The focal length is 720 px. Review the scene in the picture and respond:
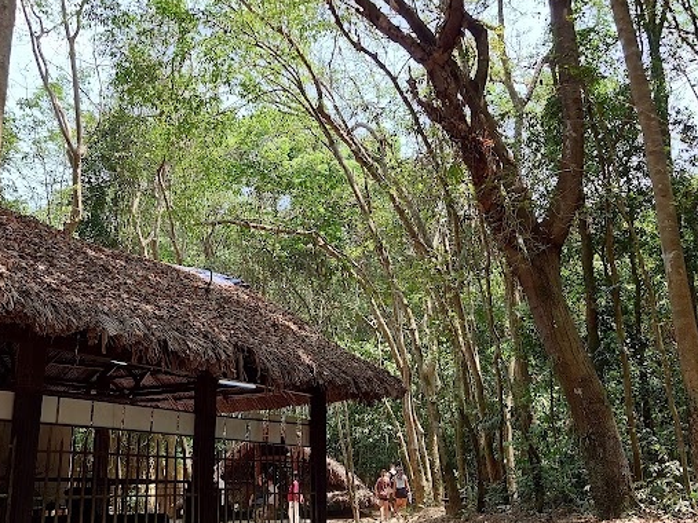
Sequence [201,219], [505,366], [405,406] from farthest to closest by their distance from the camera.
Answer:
[201,219] > [405,406] > [505,366]

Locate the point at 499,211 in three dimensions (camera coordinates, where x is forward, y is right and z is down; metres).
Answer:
(8.13, 1.67, -0.56)

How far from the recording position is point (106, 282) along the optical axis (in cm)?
748

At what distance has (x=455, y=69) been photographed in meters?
8.20

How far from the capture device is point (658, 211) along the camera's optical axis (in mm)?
6388

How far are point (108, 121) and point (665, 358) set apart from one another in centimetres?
1277

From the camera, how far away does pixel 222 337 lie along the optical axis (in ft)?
25.8

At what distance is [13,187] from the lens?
18495 mm

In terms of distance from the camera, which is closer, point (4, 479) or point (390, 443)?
point (4, 479)

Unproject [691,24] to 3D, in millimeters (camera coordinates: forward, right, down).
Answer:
(10650, 4976, -3452)

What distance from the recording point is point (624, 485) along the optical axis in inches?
307

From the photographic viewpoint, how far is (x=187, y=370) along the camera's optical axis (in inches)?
309

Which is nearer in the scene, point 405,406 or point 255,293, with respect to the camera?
point 255,293

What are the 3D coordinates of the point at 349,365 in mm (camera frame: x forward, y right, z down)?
(9811, -4, 1407)

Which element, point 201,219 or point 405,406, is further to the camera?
point 201,219

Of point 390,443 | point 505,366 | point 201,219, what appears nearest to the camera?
point 505,366

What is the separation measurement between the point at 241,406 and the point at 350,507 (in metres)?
4.72

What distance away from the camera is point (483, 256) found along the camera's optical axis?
10625 mm

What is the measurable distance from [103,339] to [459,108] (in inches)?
179

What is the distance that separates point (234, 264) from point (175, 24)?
35.7ft

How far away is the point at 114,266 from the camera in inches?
328

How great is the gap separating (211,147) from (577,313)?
26.8 ft

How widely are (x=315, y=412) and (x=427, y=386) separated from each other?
3.86 metres
